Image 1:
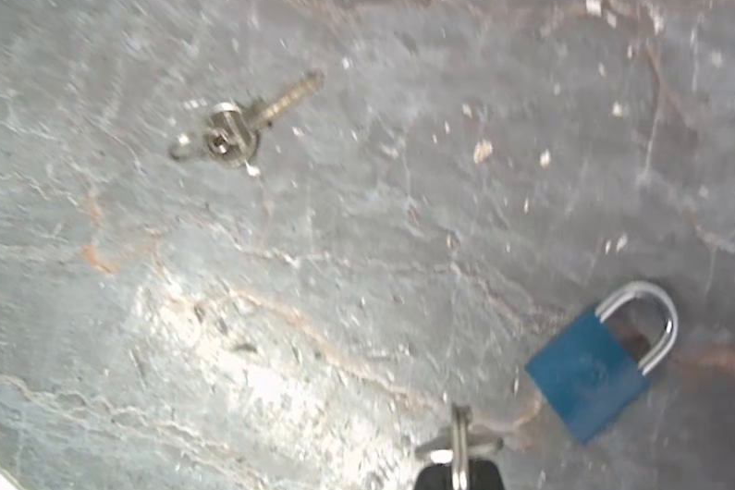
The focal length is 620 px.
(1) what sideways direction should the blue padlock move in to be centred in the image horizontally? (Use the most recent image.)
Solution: left
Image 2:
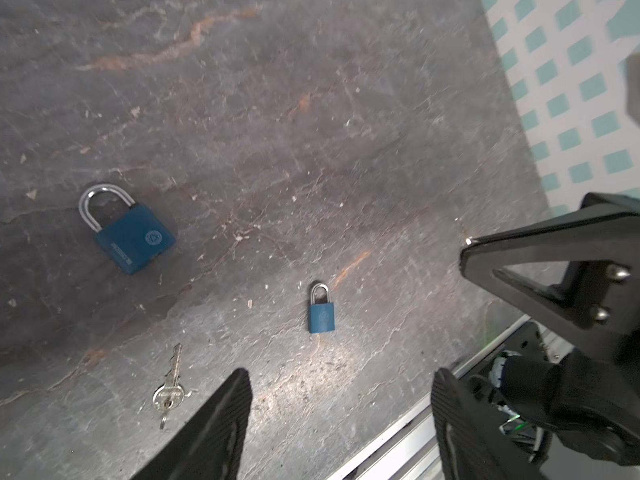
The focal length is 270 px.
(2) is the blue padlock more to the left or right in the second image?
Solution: left
